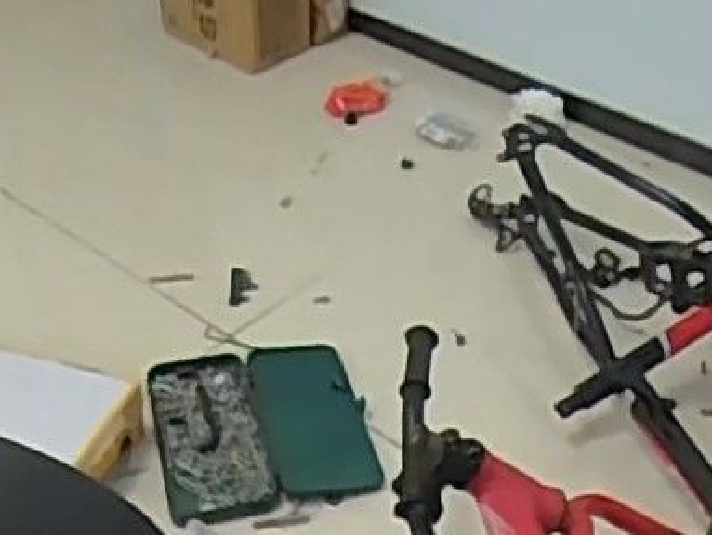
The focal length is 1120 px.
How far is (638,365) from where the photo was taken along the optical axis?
4.393 feet

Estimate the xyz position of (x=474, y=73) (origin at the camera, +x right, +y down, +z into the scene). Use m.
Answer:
(0.212, -0.345, 1.992)

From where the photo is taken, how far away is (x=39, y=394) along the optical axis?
4.295 feet

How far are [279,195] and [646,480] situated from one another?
695 millimetres

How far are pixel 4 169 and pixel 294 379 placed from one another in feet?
2.109

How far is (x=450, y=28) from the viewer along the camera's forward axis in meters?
1.949

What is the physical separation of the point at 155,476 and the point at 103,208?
1.633ft

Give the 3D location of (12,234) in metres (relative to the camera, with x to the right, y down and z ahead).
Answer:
(-0.521, -0.049, 1.714)

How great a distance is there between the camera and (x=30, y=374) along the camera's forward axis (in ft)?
4.264

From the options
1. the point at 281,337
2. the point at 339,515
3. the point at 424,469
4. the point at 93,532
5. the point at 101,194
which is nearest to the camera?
the point at 93,532

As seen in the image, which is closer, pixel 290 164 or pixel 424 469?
pixel 424 469

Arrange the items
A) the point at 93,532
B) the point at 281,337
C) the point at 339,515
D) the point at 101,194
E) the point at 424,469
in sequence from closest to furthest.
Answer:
the point at 93,532 < the point at 424,469 < the point at 339,515 < the point at 281,337 < the point at 101,194

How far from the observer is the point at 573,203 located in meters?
1.583

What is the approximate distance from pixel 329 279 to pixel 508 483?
1.995ft

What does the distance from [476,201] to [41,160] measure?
2.169ft

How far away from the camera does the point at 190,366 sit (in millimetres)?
1374

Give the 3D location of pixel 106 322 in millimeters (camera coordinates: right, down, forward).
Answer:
(-339, 75, 1537)

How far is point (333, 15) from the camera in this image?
6.788 feet

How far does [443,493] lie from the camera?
40.36 inches

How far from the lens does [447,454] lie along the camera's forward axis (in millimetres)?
1009

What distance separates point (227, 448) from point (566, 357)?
45.9cm

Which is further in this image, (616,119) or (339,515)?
(616,119)
